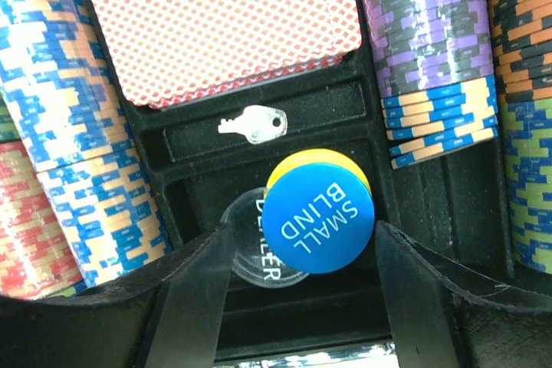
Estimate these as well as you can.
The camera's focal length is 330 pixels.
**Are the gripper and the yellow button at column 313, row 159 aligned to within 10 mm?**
no

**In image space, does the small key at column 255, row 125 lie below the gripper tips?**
no

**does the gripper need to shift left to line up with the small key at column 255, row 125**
yes

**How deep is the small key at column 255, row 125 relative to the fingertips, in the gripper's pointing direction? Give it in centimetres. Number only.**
4.3

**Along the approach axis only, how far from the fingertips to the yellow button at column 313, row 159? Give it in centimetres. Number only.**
2.7

